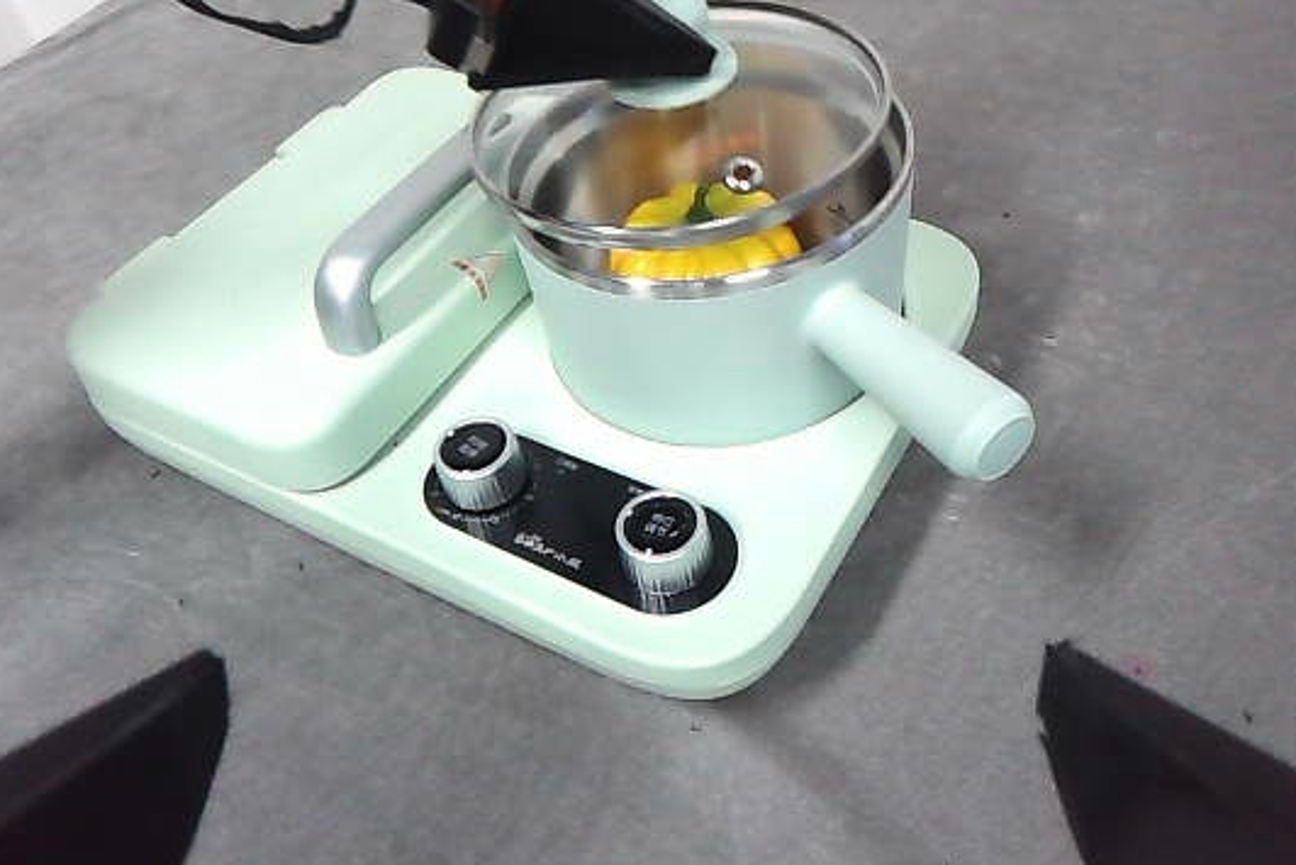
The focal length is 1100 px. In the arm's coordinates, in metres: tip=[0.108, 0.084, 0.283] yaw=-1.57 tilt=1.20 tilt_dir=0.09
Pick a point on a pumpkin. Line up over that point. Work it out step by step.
Pumpkin: pixel (690, 261)
Spot straight below the gripper: below the picture
Offset right in the picture: about -0.003 m
Offset up in the picture: about 0.243 m
Picture right, in the arm's axes = (cos(yaw), sin(yaw)) = (cos(-1.57), sin(-1.57)) = (0.001, -1.000)
Picture up, in the arm's axes = (-sin(yaw), cos(yaw)) = (1.000, 0.001)
Move = offset right * picture right + offset up * picture up = -0.003 * (0.001, -1.000) + 0.243 * (1.000, 0.001) = (0.243, 0.003) m
Target = tip + move = (0.108, 0.084) + (0.243, 0.003) = (0.351, 0.087) m
Length of the move = sqrt(0.243^2 + 0.003^2) = 0.243 m
Lined up before moving (within 0.02 m)? 0.243 >= 0.02, so no
